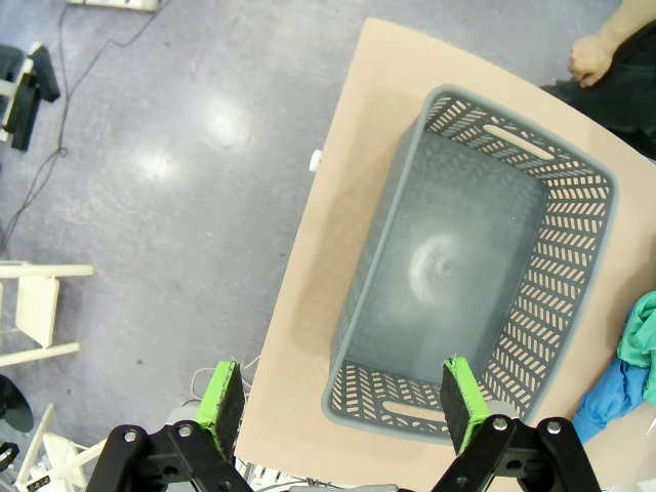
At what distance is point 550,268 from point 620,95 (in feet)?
1.572

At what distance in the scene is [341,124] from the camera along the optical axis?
0.392 metres

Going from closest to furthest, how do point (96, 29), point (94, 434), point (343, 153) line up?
point (343, 153) → point (96, 29) → point (94, 434)

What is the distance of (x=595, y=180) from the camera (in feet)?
1.007

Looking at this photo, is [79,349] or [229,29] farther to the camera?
[79,349]

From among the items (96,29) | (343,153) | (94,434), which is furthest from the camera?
(94,434)

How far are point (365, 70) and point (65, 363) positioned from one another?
1701 mm

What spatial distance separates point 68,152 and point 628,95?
1.802 m

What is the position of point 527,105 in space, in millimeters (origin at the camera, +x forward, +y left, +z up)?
(392, -248, 178)

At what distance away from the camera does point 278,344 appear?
0.426m

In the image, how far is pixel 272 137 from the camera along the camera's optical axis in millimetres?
1237

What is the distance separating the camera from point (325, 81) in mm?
1217

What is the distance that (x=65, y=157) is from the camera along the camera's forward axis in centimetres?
123.8

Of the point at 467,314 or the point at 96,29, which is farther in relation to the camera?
the point at 96,29

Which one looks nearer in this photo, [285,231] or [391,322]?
[391,322]

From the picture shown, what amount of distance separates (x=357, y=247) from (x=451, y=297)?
0.419ft

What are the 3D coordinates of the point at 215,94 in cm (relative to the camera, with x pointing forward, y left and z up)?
(121.7, 39.8, 54.9)

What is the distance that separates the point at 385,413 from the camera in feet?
1.086

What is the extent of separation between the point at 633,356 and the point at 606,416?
0.353ft

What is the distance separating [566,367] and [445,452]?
215mm

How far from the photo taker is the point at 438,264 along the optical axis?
16.27 inches

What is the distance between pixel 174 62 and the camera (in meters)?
1.199

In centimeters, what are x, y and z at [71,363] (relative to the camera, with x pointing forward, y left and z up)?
(132.7, 113.8, -51.1)
